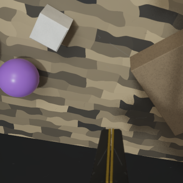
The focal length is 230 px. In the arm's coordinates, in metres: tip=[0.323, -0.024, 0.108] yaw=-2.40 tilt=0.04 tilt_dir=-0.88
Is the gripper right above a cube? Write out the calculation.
Cube: at (51, 28)
Spot straight below the gripper: (115, 42)
Error right in the picture ≈ -0.058 m
Error up in the picture ≈ 0.029 m
Picture right, in the arm's axes = (cos(yaw), sin(yaw)) = (cos(-2.40), sin(-2.40)) = (-0.737, -0.675)
Picture up, in the arm's axes = (-sin(yaw), cos(yaw)) = (0.675, -0.737)
Move = error right × picture right + error up × picture up = -0.058 × (-0.737, -0.675) + 0.029 × (0.675, -0.737) = (0.062, 0.018) m
Goal = tip + move = (0.323, -0.024) + (0.062, 0.018) = (0.385, -0.006) m
Length of the move = √(0.062² + 0.018²) = 0.065 m
Lined up (within 0.02 m)? 0.065 ≥ 0.02, so no
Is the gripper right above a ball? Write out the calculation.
Ball: at (18, 77)
Spot straight below the gripper: (115, 42)
Error right in the picture ≈ -0.099 m
Error up in the picture ≈ -0.021 m
Picture right, in the arm's axes = (cos(yaw), sin(yaw)) = (cos(-2.40), sin(-2.40)) = (-0.737, -0.675)
Picture up, in the arm's axes = (-sin(yaw), cos(yaw)) = (0.675, -0.737)
Move = error right × picture right + error up × picture up = -0.099 × (-0.737, -0.675) + (-0.021) × (0.675, -0.737) = (0.059, 0.082) m
Goal = tip + move = (0.323, -0.024) + (0.059, 0.082) = (0.382, 0.058) m
Length of the move = √(0.059² + 0.082²) = 0.101 m
Lined up (within 0.02 m)? 0.101 ≥ 0.02, so no
